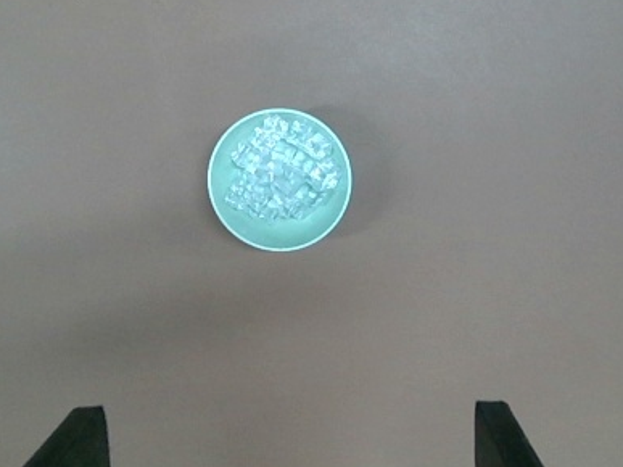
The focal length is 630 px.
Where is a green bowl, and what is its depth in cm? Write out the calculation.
Location: (285, 234)
Edges: (208, 179), (351, 179)
Size in the image = 351 − 208 = 143 px
Real size ≈ 13.7 cm
Distance = focal length × real size ÷ size in the image = 630 × 13.7 ÷ 143 = 60.4 cm
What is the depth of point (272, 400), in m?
0.668
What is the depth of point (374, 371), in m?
0.664
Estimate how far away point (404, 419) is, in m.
0.672
